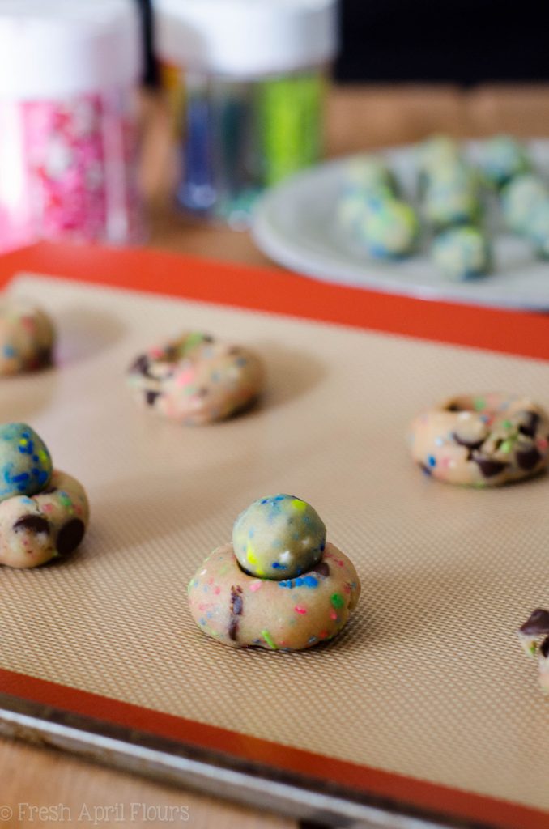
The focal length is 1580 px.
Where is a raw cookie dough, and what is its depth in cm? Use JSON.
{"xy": [273, 600], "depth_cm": 41.3}
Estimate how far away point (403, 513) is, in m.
0.480
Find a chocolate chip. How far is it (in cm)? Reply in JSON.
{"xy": [236, 611], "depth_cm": 41.1}
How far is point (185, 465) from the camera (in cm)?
51.3
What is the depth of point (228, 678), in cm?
40.4
